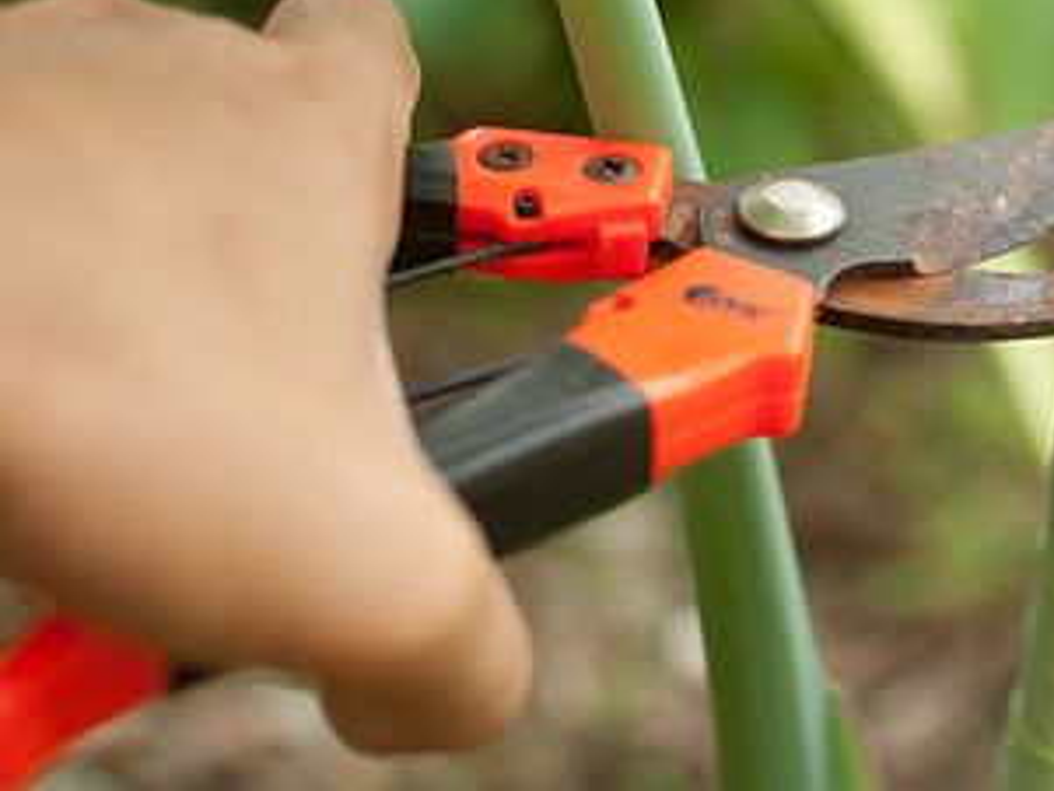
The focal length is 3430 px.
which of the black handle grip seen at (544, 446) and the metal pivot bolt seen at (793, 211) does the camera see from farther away metal pivot bolt
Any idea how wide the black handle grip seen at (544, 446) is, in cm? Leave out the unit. 2.4
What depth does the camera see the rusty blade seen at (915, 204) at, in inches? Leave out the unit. 23.7
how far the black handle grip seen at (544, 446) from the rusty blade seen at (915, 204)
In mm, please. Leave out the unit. 118
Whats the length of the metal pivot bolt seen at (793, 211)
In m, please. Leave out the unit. 0.018
